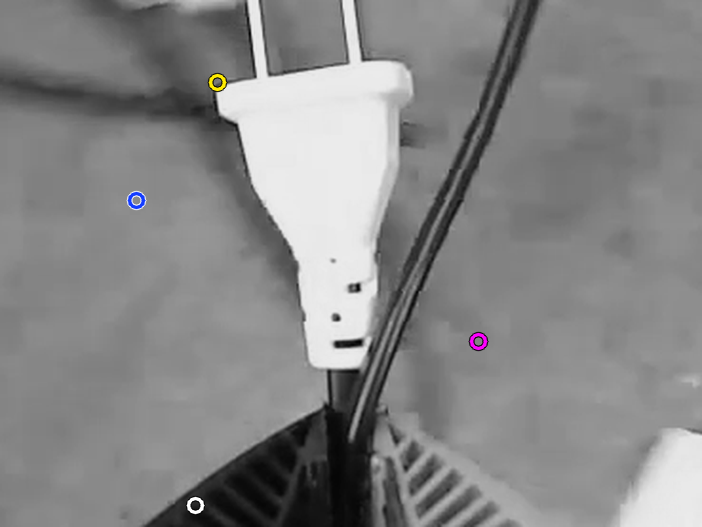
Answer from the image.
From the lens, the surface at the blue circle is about 22 cm away.
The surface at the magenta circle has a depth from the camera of 22 cm.
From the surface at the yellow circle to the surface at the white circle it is 13 cm.
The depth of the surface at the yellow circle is 21 cm.
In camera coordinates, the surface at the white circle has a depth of 11 cm.
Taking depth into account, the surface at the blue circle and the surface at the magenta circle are 9 cm apart.
